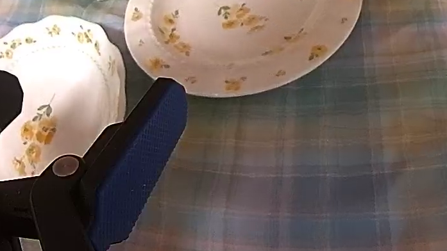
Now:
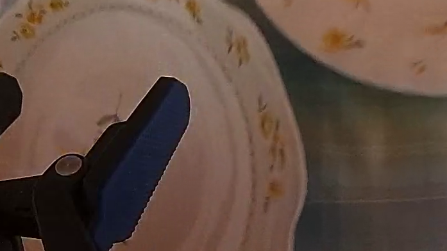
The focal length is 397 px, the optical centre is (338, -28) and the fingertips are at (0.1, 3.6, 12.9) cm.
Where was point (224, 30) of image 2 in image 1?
[108, 58]
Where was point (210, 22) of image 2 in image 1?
[103, 54]
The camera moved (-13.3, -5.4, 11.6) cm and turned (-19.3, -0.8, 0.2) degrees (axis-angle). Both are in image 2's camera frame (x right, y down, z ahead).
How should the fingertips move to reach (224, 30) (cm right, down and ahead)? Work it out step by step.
In image 1: (108, 58)
Lens distortion: too large to triangulate
Depth by eye ≈ 17.7 cm
Right of the camera ≈ -5.3 cm
Down from the camera ≈ 2.7 cm
Offset = (right, down, depth) − fingertips = (-5.3, 2.7, 17.7) − (0.1, 3.6, 12.9) = (-5.4, -0.9, 4.8) cm
If I closed now, would that point be between the fingertips? no
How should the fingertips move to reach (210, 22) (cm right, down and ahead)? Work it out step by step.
In image 1: (103, 54)
Lens distortion: too large to triangulate
Depth by eye ≈ 18.1 cm
Right of the camera ≈ -6.1 cm
Down from the camera ≈ 2.4 cm
Offset = (right, down, depth) − fingertips = (-6.1, 2.4, 18.1) − (0.1, 3.6, 12.9) = (-6.2, -1.2, 5.2) cm
If I closed now, would that point be between the fingertips? no
